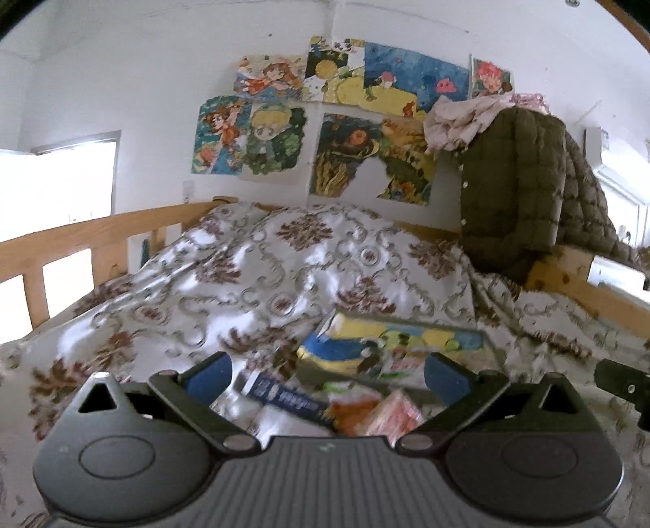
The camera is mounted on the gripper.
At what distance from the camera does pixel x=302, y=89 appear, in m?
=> About 1.109m
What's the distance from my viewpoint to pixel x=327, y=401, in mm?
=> About 396mm
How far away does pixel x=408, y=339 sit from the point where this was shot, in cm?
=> About 60.8cm
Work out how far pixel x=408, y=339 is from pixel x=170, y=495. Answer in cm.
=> About 60.8cm
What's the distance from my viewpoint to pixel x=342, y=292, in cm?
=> About 73.2cm
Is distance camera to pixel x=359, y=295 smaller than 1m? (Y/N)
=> Y
